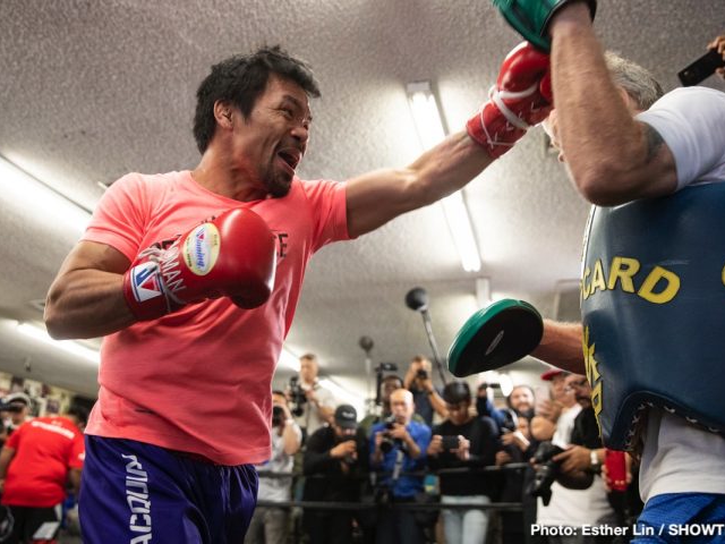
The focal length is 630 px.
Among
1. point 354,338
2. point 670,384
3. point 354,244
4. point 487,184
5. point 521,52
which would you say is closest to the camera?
point 670,384

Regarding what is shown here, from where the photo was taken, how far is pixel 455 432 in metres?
4.97

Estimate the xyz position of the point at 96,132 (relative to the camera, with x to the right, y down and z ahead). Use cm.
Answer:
(-204, -108, 483)

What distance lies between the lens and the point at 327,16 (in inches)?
144

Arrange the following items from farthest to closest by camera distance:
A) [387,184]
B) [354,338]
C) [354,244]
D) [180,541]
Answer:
[354,338] → [354,244] → [387,184] → [180,541]

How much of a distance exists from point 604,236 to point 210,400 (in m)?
0.89

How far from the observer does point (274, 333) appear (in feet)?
5.13

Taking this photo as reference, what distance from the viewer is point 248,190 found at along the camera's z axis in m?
1.75

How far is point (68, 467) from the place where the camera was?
6.00m

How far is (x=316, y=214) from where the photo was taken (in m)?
1.75

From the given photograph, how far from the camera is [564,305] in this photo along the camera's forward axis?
8453mm

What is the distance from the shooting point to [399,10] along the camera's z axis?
142 inches

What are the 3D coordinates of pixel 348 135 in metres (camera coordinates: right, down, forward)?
(-0.11, -1.03, 4.76)

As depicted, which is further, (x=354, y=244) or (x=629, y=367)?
(x=354, y=244)

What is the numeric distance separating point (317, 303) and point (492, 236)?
2928mm

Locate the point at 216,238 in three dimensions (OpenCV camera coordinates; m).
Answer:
(-0.29, -0.07, 1.25)

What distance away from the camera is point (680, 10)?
3.54 meters

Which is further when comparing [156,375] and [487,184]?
[487,184]

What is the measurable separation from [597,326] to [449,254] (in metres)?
5.76

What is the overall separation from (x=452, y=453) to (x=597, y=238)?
3869 millimetres

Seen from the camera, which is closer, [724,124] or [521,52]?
[724,124]

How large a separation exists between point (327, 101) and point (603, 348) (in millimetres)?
3567

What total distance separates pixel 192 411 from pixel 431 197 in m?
0.88
